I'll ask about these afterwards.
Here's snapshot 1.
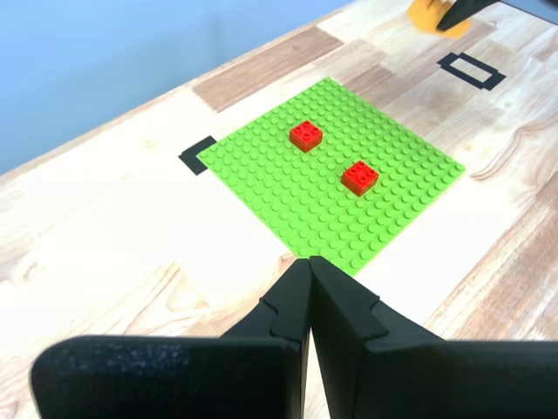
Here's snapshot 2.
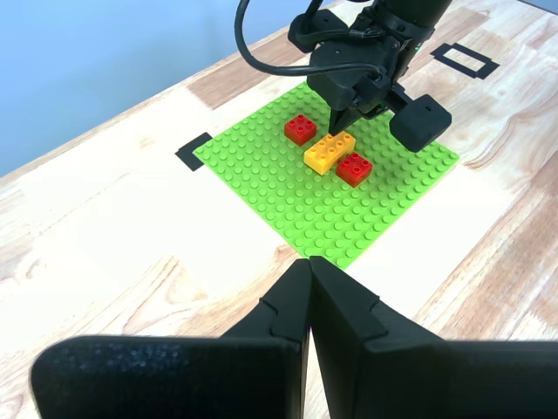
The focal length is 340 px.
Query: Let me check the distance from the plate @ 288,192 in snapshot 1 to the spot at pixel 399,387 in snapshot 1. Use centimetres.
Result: 38.3
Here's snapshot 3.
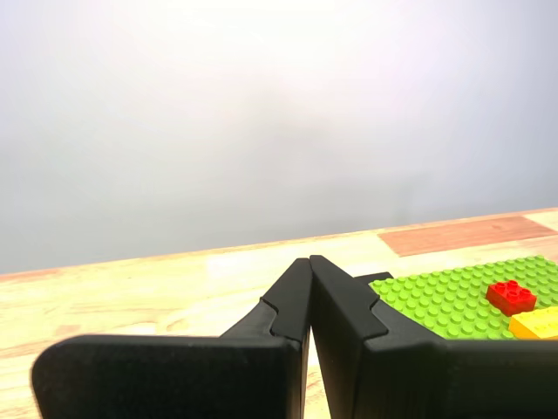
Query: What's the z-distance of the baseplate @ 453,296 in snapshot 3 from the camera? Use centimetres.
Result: 39.2
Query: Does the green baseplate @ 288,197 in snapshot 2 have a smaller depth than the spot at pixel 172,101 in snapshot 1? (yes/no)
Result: Yes
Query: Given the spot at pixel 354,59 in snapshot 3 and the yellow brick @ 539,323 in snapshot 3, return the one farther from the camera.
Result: spot at pixel 354,59 in snapshot 3
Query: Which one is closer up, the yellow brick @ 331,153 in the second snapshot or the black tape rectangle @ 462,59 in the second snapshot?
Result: yellow brick
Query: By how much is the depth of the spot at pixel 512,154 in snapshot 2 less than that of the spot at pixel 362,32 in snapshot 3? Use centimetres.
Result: 47.9
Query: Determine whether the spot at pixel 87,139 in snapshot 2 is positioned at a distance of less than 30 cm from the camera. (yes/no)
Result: No
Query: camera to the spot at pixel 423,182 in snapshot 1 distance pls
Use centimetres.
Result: 43.4
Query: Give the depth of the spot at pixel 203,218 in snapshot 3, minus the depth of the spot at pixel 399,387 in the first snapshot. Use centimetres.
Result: 97.5
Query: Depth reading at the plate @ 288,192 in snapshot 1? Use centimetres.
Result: 42.6
